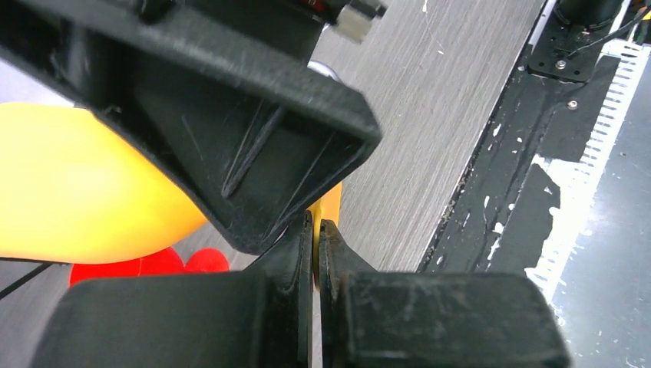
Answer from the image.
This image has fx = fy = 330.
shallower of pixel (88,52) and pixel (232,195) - pixel (88,52)
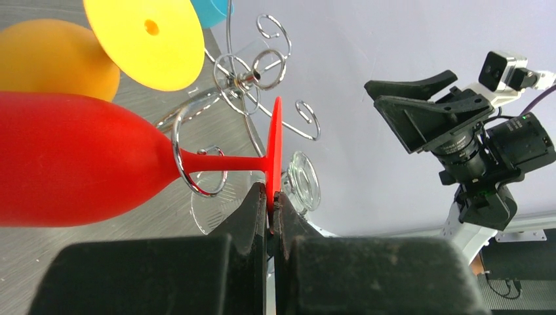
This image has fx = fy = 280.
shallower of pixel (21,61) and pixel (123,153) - pixel (123,153)
